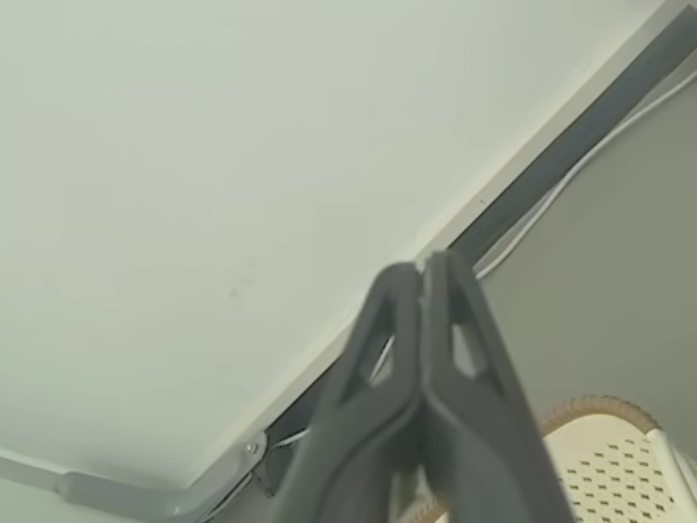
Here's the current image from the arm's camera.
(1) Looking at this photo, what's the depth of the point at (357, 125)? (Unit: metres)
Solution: 0.831 m
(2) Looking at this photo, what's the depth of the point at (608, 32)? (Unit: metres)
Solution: 0.788 m
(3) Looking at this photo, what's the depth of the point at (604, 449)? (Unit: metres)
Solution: 0.538 m
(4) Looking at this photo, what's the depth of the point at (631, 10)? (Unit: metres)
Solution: 0.773 m
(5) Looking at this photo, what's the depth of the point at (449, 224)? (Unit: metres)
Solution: 0.924 m
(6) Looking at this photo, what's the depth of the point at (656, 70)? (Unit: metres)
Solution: 0.814 m
